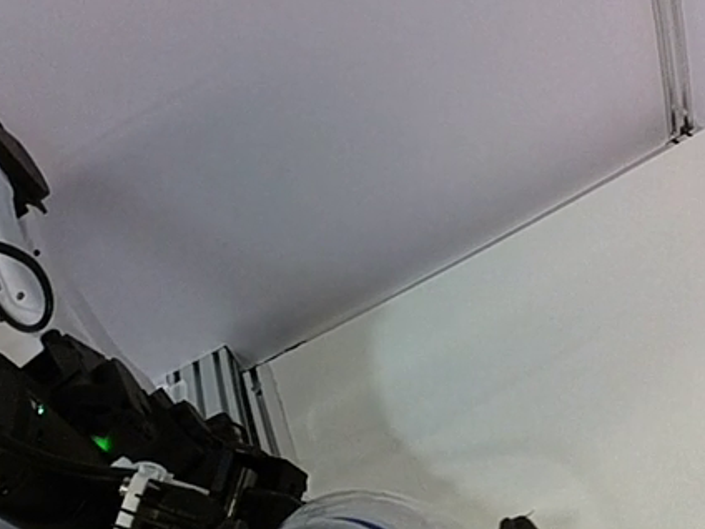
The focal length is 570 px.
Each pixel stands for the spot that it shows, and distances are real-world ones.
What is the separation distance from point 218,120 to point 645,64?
0.58 metres

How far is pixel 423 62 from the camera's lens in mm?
600

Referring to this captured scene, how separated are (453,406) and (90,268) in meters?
0.42

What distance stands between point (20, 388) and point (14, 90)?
40.7 centimetres

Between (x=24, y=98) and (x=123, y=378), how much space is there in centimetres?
35.6

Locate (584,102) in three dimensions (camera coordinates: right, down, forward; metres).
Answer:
(0.308, -0.215, 0.691)

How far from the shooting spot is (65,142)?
52.1 centimetres

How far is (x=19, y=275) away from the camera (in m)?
0.32

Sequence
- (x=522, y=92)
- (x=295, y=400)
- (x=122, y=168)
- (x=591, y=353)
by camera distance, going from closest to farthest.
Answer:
(x=591, y=353), (x=122, y=168), (x=295, y=400), (x=522, y=92)

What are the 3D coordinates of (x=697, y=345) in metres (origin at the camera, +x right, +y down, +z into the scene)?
(0.313, 0.074, 0.447)

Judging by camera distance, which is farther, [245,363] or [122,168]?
[245,363]

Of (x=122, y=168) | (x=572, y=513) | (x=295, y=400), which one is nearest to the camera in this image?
(x=572, y=513)

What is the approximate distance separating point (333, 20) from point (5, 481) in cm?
51.1

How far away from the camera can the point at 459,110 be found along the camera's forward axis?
0.64m

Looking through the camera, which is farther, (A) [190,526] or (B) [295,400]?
(B) [295,400]

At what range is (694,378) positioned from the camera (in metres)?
0.42

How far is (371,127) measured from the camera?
0.62 meters

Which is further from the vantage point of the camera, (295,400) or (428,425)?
(295,400)

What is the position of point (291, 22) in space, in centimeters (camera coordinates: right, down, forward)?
(-6.2, -24.4, 53.6)

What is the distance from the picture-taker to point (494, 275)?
0.63 metres

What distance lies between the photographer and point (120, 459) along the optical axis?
280 mm

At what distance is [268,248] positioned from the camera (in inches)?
25.76

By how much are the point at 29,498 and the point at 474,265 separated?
0.55m
